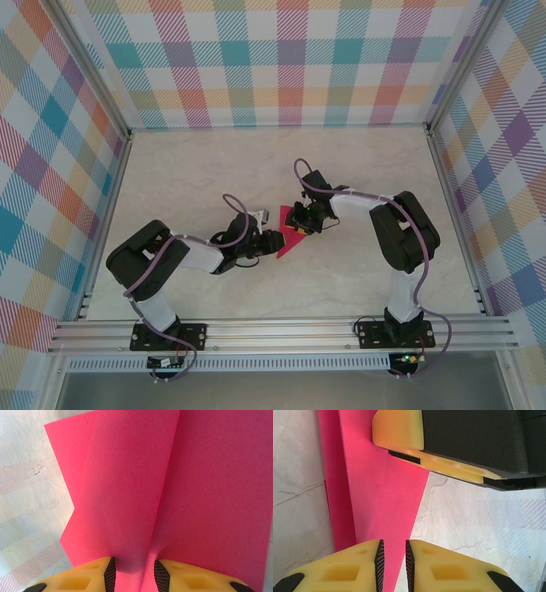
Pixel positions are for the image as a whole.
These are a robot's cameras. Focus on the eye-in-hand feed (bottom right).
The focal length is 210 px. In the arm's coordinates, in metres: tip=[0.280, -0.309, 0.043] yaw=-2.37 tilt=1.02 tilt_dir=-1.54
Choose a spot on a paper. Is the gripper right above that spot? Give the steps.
Paper: at (379, 485)
Going straight down, the gripper lands at: (356, 545)
Error right in the image ~ 0.011 m
Error up in the image ~ 0.033 m
Image right, in the arm's axes = (cos(yaw), sin(yaw)) = (cos(-2.37), sin(-2.37)) = (-0.717, -0.697)
Image up, in the arm's axes = (-sin(yaw), cos(yaw)) = (0.697, -0.717)
Move = error right * image right + error up * image up = 0.011 * (-0.717, -0.697) + 0.033 * (0.697, -0.717) = (0.015, -0.031) m
New position = tip + move = (0.280, -0.309) + (0.015, -0.031) = (0.295, -0.340) m
Length of the move = sqrt(0.015**2 + (-0.031)**2) = 0.034 m
Lined up (within 0.02 m)? 0.034 >= 0.02, so no
